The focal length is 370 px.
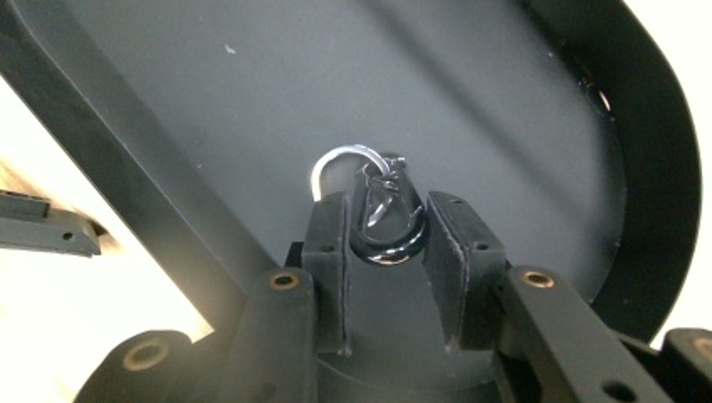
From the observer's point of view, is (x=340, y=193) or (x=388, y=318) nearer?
(x=340, y=193)

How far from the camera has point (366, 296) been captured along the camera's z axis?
138 mm

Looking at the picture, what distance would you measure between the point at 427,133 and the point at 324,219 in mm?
64

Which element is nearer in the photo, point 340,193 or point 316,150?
point 340,193

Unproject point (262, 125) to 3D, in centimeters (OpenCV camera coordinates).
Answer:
(-3.5, -2.9, 13.8)

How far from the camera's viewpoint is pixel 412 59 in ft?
0.443

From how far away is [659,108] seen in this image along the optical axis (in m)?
0.112

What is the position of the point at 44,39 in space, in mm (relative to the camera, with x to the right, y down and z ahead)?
(-121, -63, 141)

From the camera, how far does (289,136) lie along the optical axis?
13.7cm

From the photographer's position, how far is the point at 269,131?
5.42 inches

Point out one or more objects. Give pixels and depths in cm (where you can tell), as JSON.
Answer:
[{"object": "black snap clasp", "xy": [387, 209], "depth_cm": 10.0}, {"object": "silver key ring", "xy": [335, 162]}, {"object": "black oval tray", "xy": [504, 126], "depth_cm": 13.4}]

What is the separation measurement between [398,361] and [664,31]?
136 millimetres

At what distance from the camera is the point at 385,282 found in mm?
138

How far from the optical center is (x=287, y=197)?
0.138 m

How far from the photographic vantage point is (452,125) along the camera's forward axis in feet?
0.444

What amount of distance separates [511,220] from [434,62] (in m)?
0.065

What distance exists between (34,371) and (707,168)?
244 mm
